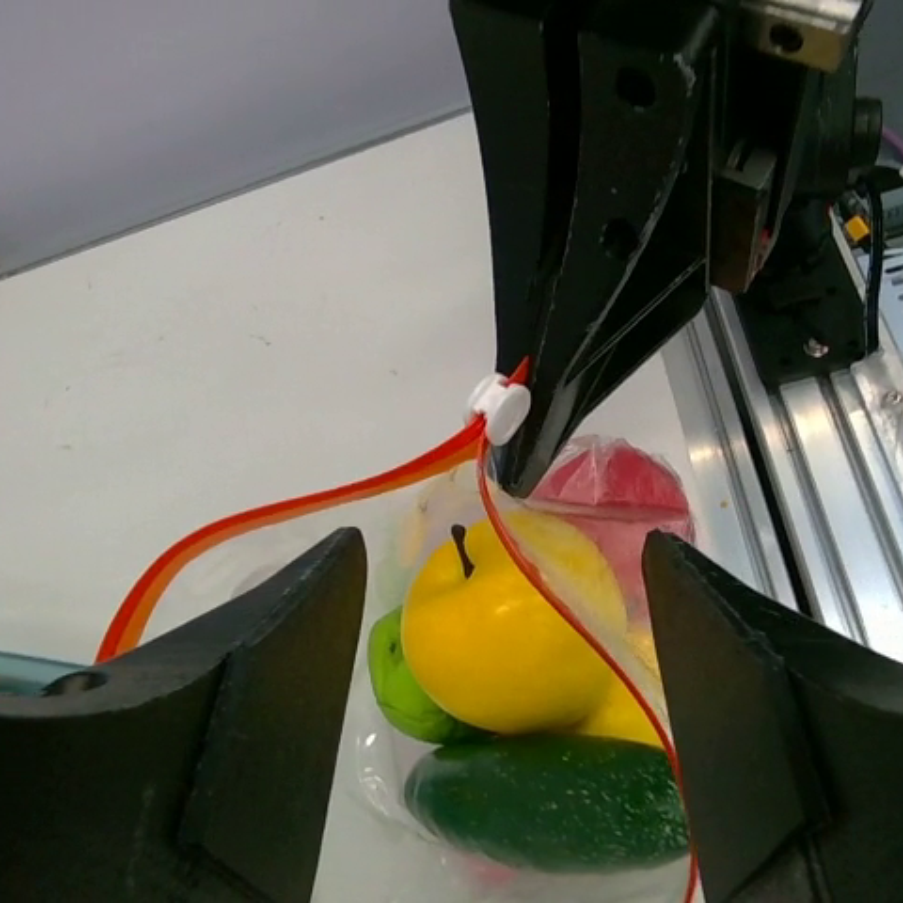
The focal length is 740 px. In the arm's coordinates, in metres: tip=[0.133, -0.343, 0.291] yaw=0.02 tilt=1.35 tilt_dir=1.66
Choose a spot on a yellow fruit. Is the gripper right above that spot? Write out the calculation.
Yellow fruit: at (501, 631)
Spot straight below the gripper: (663, 724)
Gap right in the image ≈ -0.030 m
Gap up in the image ≈ 0.008 m
Image right, in the arm's axes = (cos(yaw), sin(yaw)) = (cos(0.02), sin(0.02)) = (1.000, 0.020)
Image up, in the arm's axes = (-sin(yaw), cos(yaw)) = (-0.020, 1.000)
Move = gap right · image right + gap up · image up = -0.030 · (1.000, 0.020) + 0.008 · (-0.020, 1.000) = (-0.030, 0.007) m
New position = tip + move = (0.133, -0.343) + (-0.030, 0.007) = (0.103, -0.336) m
Distance to move = √((-0.030)² + 0.007²) = 0.031 m
Lined up (within 0.02 m)? 0.031 ≥ 0.02, so no
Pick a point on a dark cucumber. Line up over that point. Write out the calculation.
Dark cucumber: at (555, 800)
Spot straight below the gripper: (663, 724)
Gap right in the image ≈ -0.018 m
Gap up in the image ≈ -0.042 m
Image right, in the arm's axes = (cos(yaw), sin(yaw)) = (cos(0.02), sin(0.02)) = (1.000, 0.020)
Image up, in the arm's axes = (-sin(yaw), cos(yaw)) = (-0.020, 1.000)
Move = gap right · image right + gap up · image up = -0.018 · (1.000, 0.020) + (-0.042) · (-0.020, 1.000) = (-0.017, -0.042) m
New position = tip + move = (0.133, -0.343) + (-0.017, -0.042) = (0.116, -0.385) m
Distance to move = √((-0.017)² + (-0.042)²) = 0.045 m
Lined up to begin with (within 0.02 m)? 0.045 ≥ 0.02, so no
